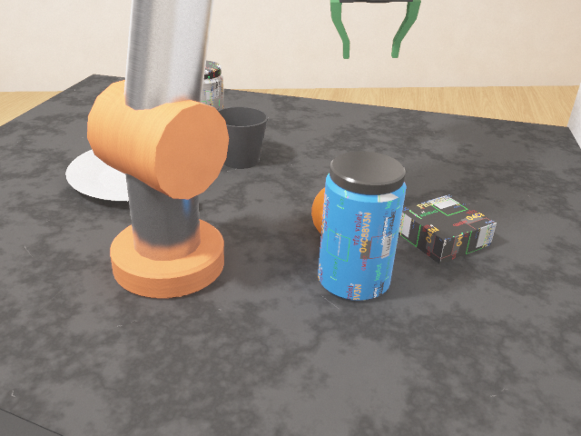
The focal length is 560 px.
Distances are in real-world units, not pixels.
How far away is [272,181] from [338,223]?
31.0cm

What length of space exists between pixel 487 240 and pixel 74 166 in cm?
62.1

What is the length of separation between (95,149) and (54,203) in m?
0.250

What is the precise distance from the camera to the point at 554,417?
0.516m

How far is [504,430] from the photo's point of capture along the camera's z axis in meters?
0.502

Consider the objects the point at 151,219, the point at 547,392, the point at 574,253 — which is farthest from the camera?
the point at 574,253

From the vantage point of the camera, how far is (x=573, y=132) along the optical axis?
111.9 centimetres

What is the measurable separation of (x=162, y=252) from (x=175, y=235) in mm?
26

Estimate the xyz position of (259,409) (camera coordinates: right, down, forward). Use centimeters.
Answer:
(-2.8, 17.4, 51.0)

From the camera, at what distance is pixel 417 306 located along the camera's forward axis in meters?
0.644

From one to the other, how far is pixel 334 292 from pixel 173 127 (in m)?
0.260

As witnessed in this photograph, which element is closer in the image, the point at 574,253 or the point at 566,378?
the point at 566,378

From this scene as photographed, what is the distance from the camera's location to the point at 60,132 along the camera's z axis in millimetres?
1023

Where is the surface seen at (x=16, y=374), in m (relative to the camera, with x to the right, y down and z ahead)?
(-0.260, 0.149, 0.533)

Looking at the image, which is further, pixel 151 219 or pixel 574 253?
pixel 574 253

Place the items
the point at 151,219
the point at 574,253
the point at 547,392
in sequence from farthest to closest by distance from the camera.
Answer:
the point at 574,253
the point at 151,219
the point at 547,392

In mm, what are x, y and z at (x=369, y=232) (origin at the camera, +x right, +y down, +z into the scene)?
(83, 16, 593)

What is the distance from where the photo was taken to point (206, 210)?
808 millimetres

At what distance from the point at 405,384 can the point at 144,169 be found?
1.081ft

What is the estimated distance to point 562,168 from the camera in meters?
0.980

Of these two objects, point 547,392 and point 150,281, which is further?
point 150,281

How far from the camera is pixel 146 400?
51.4 cm

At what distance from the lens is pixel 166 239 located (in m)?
0.625
